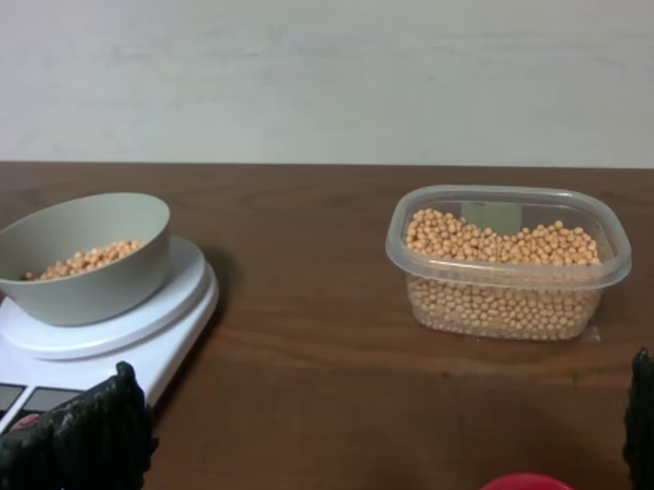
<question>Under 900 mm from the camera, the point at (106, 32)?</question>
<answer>Yes.</answer>
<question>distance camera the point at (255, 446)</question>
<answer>288 mm.</answer>
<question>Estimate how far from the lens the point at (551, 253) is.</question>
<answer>344 mm.</answer>
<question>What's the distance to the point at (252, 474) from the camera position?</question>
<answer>272 mm.</answer>
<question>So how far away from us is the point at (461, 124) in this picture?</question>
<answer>571 mm.</answer>
